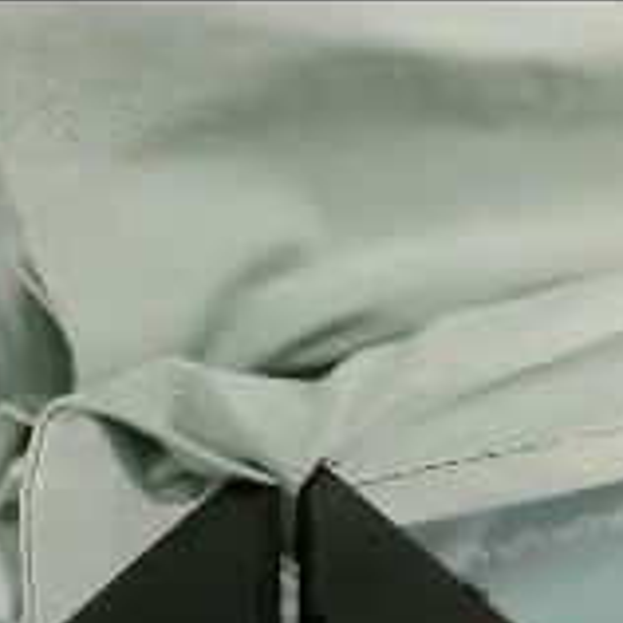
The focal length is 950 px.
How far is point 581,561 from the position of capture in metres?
0.405

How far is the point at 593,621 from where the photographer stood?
0.415 meters

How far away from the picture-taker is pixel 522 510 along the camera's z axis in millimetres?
375

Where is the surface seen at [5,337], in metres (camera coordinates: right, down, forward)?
(-0.078, 0.007, 0.241)

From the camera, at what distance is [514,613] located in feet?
1.251

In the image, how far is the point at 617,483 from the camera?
412 millimetres

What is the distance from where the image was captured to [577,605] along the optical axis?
40.6 cm

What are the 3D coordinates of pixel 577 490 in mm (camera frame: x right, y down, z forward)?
(111, 75, 394)

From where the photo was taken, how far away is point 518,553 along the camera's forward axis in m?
0.378

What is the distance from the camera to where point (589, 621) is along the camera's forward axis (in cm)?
41.2

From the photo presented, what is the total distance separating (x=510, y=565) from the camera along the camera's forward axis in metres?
0.375
